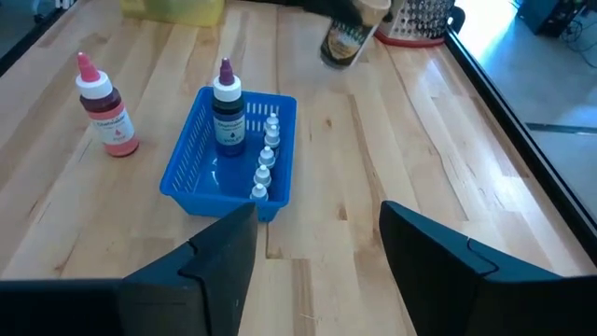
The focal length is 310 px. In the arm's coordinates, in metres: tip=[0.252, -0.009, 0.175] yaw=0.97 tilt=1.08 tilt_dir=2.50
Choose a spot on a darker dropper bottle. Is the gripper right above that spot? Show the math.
Darker dropper bottle: at (227, 118)
Spot straight below the gripper: below the picture
Offset right in the picture ~ -0.075 m
Offset up in the picture ~ 0.190 m
Picture right, in the arm's axes = (cos(yaw), sin(yaw)) = (cos(0.97), sin(0.97)) = (0.565, 0.825)
Picture up, in the arm's axes = (-sin(yaw), cos(yaw)) = (-0.825, 0.565)
Move = offset right * picture right + offset up * picture up = -0.075 * (0.565, 0.825) + 0.190 * (-0.825, 0.565) = (-0.199, 0.045) m
Goal = tip + move = (0.252, -0.009) + (-0.199, 0.045) = (0.053, 0.036) m
Distance to move = sqrt((-0.199)**2 + 0.045**2) = 0.204 m
Lined up (within 0.02 m)? 0.204 >= 0.02, so no
